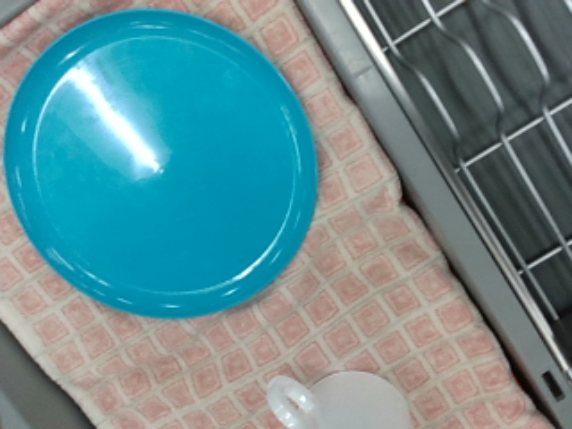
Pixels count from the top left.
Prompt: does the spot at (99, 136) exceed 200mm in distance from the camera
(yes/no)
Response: Yes.

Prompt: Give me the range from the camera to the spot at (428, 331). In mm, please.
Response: Maybe 329mm.

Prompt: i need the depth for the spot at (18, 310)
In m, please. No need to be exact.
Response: The spot at (18, 310) sits about 0.35m away.

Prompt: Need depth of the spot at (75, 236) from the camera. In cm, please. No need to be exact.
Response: Estimated at 33cm.

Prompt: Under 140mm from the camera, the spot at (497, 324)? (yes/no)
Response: No.

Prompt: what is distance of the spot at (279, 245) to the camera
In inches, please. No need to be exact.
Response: Depth: 13in.

